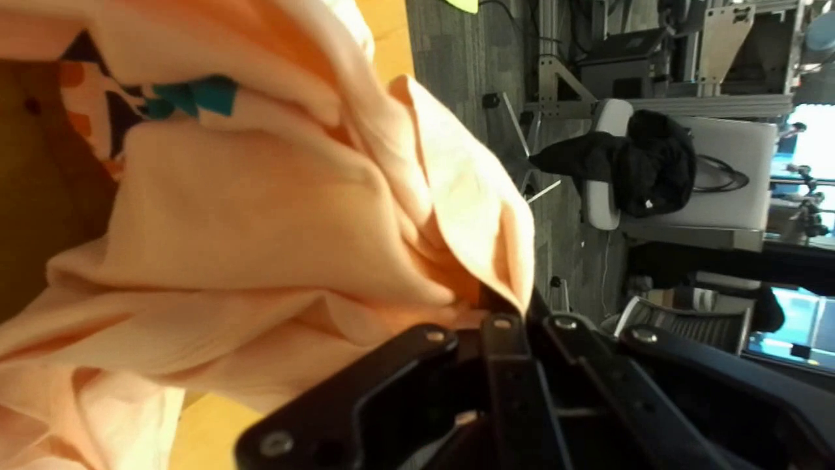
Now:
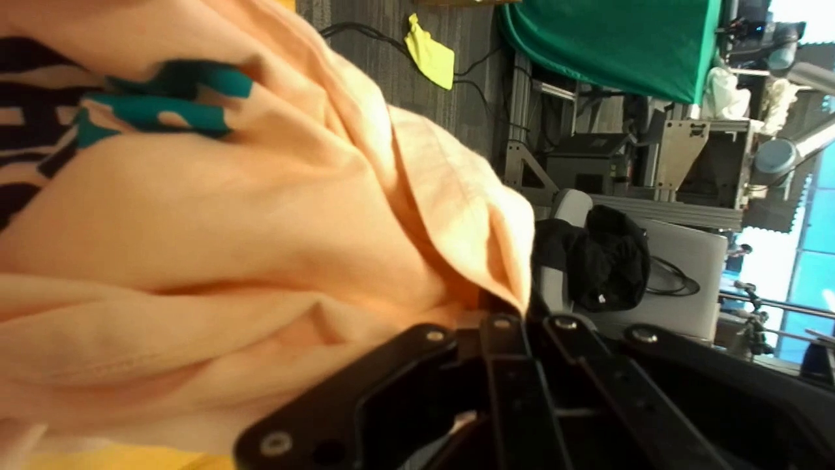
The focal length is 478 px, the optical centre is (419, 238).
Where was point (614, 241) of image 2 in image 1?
[658, 145]
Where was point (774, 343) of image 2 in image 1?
[830, 223]
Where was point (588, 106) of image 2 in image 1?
[620, 1]
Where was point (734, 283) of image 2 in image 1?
[787, 167]
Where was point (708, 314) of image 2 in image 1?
[759, 206]
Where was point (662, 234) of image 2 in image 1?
[707, 131]
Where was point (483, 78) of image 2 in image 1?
out of view
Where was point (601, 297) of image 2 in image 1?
[648, 203]
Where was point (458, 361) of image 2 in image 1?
on the gripper
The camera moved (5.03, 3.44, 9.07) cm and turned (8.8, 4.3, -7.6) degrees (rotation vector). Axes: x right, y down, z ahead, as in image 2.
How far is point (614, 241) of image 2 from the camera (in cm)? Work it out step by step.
Match in image 1: (658, 145)
Lens distortion: small
Without the rotation = (658, 145) rotated by (-8.8, -4.3, 7.6) degrees = (617, 250)
Disparity in y = 250 - 241 = 9 px, too small to triangulate
Depth: about 186.9 cm
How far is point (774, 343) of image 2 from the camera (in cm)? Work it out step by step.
Match in image 1: (830, 223)
Lens distortion: small
Without the rotation = (830, 223) rotated by (-8.8, -4.3, 7.6) degrees = (771, 345)
Disparity in x = 771 - 774 = -3 px, too small to triangulate
Depth: about 338.7 cm
